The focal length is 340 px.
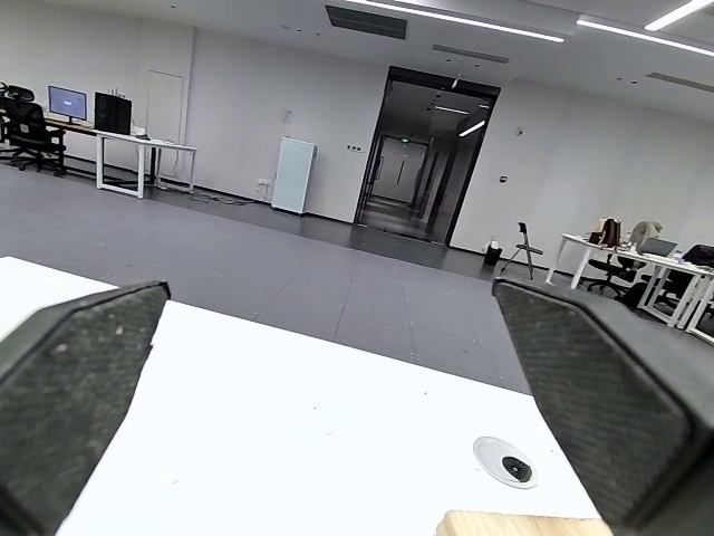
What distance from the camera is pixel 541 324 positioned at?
76 millimetres

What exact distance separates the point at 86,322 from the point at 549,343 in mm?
94

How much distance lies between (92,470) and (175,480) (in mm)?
213

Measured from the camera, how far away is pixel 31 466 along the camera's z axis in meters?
0.051

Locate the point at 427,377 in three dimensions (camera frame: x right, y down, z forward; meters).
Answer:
(0.101, 0.128, 0.430)

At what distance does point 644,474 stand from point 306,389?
339 mm

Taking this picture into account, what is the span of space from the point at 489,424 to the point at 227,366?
0.296 meters

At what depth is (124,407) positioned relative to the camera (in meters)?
0.083

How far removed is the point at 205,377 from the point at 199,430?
0.219ft

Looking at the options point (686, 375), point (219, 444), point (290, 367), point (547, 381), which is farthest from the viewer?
point (290, 367)

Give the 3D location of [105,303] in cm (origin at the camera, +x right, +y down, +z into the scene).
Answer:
(-5.0, 0.5, 7.0)

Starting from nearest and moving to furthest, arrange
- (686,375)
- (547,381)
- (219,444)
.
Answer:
(686,375) < (547,381) < (219,444)

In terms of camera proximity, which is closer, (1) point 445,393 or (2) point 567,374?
(2) point 567,374

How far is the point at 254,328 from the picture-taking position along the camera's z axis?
452mm

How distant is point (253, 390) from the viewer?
347 mm

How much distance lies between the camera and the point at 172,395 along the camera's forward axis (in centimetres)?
31.9

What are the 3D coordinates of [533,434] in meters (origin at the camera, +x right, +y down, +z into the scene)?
(0.204, 0.173, 0.372)

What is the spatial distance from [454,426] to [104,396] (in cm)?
35.8

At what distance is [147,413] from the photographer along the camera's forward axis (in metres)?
0.294

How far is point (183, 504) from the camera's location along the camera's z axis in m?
0.230

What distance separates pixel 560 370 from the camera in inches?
2.75

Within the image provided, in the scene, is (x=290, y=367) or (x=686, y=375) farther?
(x=290, y=367)

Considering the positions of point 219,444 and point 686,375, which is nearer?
point 686,375
